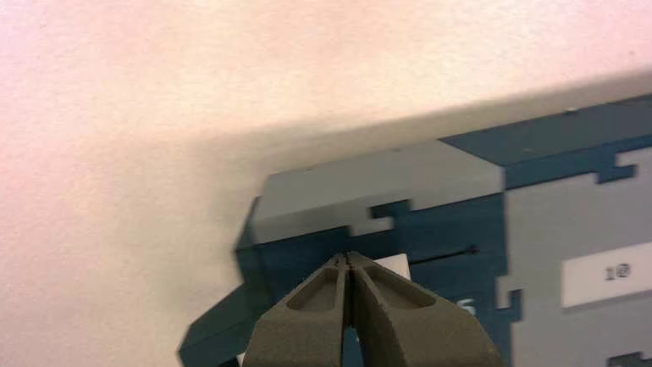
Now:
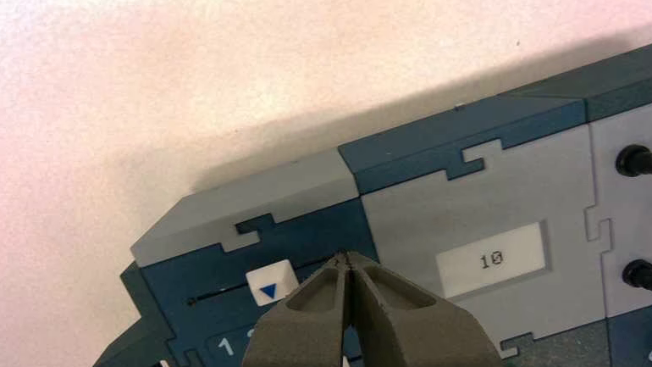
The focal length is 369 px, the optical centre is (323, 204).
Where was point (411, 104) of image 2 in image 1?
[513, 104]
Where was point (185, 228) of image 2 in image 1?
[314, 206]
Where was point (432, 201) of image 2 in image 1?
[574, 204]
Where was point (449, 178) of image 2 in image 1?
[596, 182]
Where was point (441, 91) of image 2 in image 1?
[545, 94]
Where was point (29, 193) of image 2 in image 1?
[99, 154]
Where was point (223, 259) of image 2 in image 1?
[343, 245]
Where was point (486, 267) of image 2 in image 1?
[610, 279]
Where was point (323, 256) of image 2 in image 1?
[452, 251]
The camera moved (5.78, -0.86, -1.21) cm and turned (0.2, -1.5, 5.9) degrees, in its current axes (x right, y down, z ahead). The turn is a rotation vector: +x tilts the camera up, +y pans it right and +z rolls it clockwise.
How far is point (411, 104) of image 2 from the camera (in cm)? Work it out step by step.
In image 1: (513, 104)
Lens distortion: small
Corrected for the turn = (513, 104) rotated by (-0.2, 1.5, -5.9) degrees = (514, 84)
Parallax in x = 514 - 411 = 103 px
Pixels from centre = 514 - 323 = 191 px
Depth = (focal length * move right - pixels from centre * move ahead) / parallax = (369 * 5.78 - 191 * (-1.21)) / 103 = (2132.82 - (-231.11)) / 103 = 2363.93 / 103 = 23.0 cm
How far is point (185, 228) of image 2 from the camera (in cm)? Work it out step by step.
In image 1: (314, 206)
Lens distortion: small
Corrected for the turn = (314, 206) rotated by (-0.2, 1.5, -5.9) degrees = (324, 208)
Parallax in x = 324 - 185 = 139 px
Pixels from centre = 324 - 323 = 1 px
Depth = (focal length * move right - pixels from centre * move ahead) / parallax = (369 * 5.78 - 1 * (-1.21)) / 139 = (2132.82 - (-1.21)) / 139 = 2134.03 / 139 = 15.4 cm
